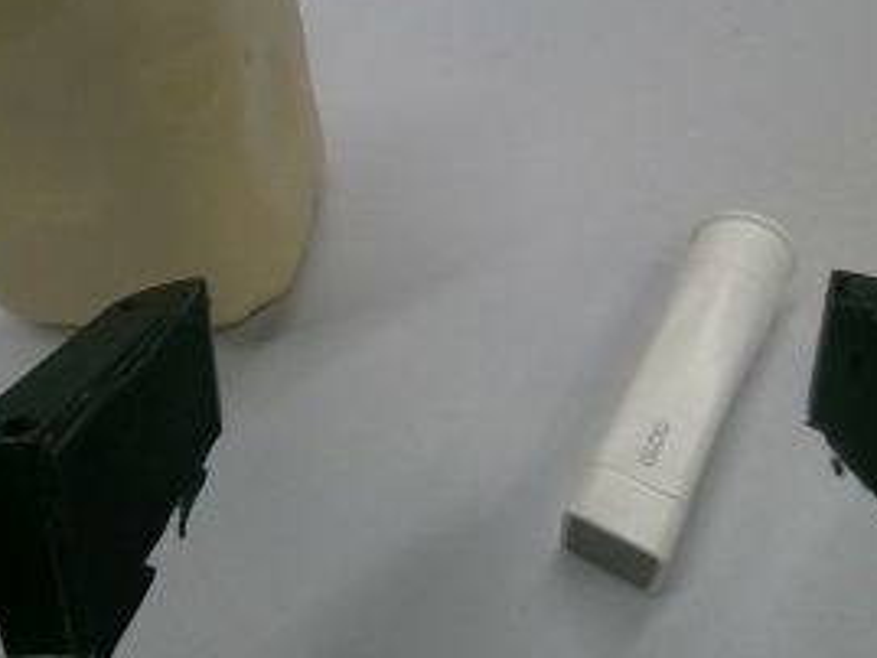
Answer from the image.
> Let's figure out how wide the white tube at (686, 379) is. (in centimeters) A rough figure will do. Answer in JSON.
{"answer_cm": 2}
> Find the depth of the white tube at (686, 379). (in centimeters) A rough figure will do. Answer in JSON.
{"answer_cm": 15}
